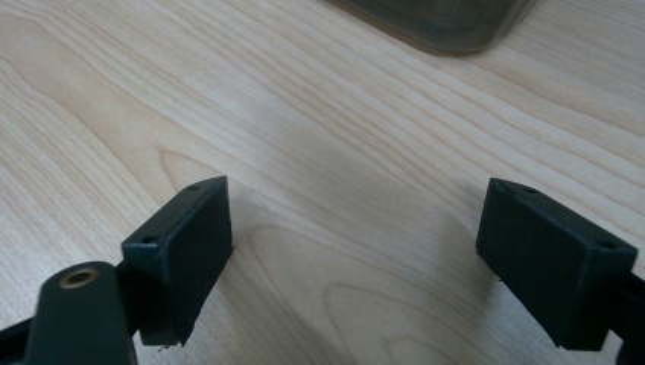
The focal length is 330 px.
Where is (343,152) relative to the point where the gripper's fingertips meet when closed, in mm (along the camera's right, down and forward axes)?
(-1, -17, 6)

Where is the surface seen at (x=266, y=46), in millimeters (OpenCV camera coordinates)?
(-24, -60, 145)

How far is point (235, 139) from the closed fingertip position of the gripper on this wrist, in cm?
4.8

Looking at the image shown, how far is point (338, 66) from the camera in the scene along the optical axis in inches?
5.48

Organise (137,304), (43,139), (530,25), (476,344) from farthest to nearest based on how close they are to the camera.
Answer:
(530,25), (43,139), (476,344), (137,304)

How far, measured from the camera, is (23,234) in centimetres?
10.5

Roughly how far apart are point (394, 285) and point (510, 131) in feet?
0.244

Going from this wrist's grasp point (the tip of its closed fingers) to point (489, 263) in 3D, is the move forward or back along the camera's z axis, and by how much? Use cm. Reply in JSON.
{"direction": "back", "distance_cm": 1.8}

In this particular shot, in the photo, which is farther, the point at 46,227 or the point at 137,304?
the point at 46,227

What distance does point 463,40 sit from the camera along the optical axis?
0.459 feet

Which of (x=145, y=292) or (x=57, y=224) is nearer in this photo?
(x=145, y=292)

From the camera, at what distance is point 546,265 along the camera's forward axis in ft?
0.224

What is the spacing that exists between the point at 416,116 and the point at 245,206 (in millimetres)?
72

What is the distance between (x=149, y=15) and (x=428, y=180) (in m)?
0.147

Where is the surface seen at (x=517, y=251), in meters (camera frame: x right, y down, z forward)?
(0.045, 0.016, 0.076)

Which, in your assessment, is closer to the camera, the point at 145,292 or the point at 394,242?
the point at 145,292

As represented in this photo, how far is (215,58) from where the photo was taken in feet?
0.465

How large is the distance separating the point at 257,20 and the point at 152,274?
0.430 ft

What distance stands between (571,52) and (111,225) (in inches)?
7.61

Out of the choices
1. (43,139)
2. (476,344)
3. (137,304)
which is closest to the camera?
(137,304)

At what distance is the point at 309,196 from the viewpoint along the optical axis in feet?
0.363

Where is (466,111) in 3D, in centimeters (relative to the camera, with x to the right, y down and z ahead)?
(5.6, -2.7, 12.7)

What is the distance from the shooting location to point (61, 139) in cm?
12.2

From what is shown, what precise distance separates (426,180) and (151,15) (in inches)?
5.77

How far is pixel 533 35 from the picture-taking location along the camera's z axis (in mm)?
148

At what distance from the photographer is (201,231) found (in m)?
0.073

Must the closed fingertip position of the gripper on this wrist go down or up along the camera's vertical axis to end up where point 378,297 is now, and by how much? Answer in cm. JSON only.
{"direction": "down", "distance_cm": 2.7}
